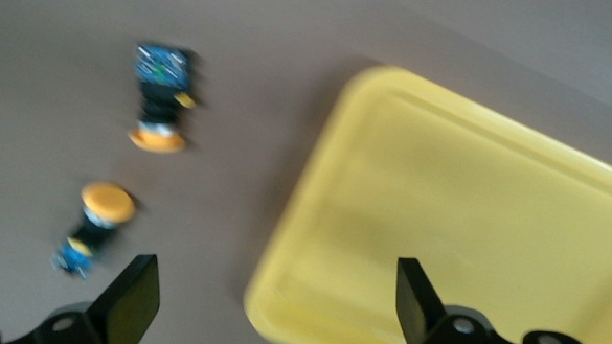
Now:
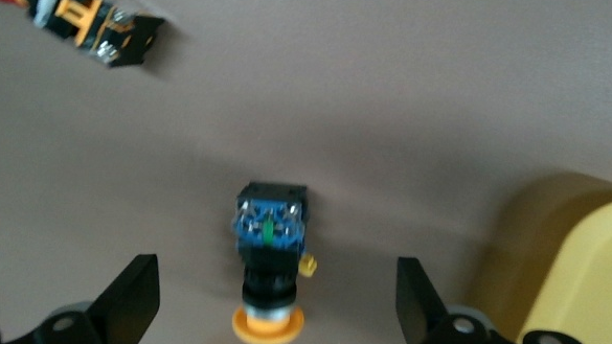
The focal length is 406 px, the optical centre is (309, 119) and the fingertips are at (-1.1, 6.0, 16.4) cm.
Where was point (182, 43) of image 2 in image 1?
out of view
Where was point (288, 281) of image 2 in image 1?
[172, 110]
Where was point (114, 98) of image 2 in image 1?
out of view
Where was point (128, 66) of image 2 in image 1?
out of view
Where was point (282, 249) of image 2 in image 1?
[170, 86]
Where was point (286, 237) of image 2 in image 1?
[174, 78]
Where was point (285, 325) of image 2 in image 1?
[169, 141]
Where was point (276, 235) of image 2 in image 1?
[166, 75]
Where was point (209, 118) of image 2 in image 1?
out of view
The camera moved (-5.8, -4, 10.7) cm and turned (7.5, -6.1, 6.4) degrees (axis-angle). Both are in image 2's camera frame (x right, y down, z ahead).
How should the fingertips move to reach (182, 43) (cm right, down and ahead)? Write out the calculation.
Match in image 1: out of view, so can't triangulate
Depth by eye ≈ 21.5 cm
Right of the camera = (x − centre x) × depth ÷ focal length = (182 − 309) × 21.5 ÷ 406 = -6.7 cm
Down from the camera = (y − centre y) × depth ÷ focal length = (43 − 119) × 21.5 ÷ 406 = -4.0 cm
From the fingertips = (right, down, depth) − fingertips = (-6.7, -4.0, 21.5) − (-1.1, 6.0, 16.4) = (-5.6, -10.0, 5.1) cm
Would closing now pinch that exact spot? no
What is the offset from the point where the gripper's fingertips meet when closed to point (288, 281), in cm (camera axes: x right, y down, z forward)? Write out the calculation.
Match in image 1: (172, 110)
Lens distortion: small
Without the rotation = (172, 110) rotated by (-7.5, 6.1, -6.4) degrees = (221, 175)
Disparity in y = 175 − 281 = -106 px
Pixels from centre = 175 − 119 = 56 px
Depth = (focal length × move down − pixels from centre × move ahead) ÷ disparity = (406 × (-4) − 56 × 10.7) ÷ (-106) = (-1624 − 599.2) ÷ (-106) = -2223.2 ÷ (-106) = 21.0 cm
Right of the camera = (x − centre x) × depth ÷ focal length = (288 − 309) × 21.0 ÷ 406 = -1.1 cm
Down from the camera = (y − centre y) × depth ÷ focal length = (281 − 119) × 21.0 ÷ 406 = 8.4 cm
From the fingertips = (right, down, depth) − fingertips = (-1.1, 8.4, 21.0) − (-1.1, 6.0, 16.4) = (0.0, 2.4, 4.6) cm
Would closing now pinch that exact spot? no
